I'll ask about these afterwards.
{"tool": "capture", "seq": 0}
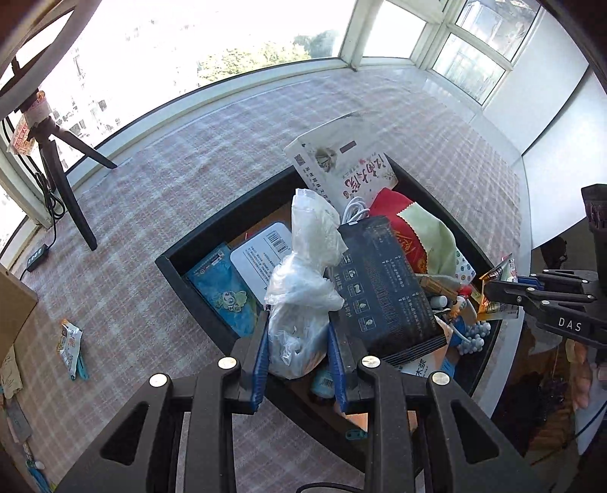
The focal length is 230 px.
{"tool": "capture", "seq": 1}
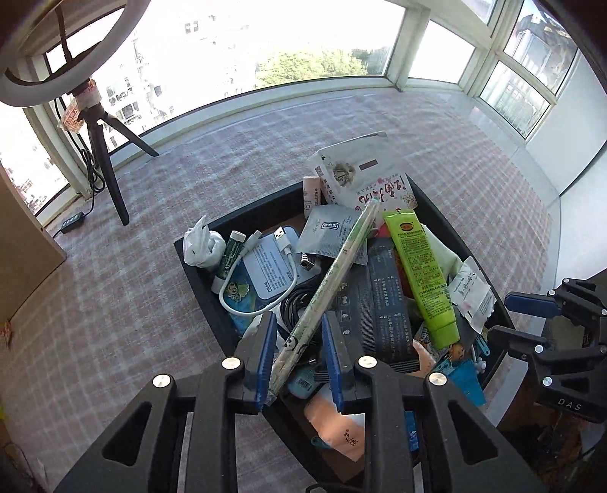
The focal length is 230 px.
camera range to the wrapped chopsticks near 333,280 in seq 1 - 7.5 inches
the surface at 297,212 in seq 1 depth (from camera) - 10.9 inches
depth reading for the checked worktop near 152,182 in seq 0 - 9.5 inches
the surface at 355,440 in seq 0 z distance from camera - 6.4 inches
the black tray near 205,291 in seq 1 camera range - 7.9 inches
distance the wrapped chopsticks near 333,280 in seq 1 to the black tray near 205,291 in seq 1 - 4.6 inches
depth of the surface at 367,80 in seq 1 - 19.5 inches
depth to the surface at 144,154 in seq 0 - 10.1 inches
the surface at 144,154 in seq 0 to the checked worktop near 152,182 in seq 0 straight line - 2.6 inches
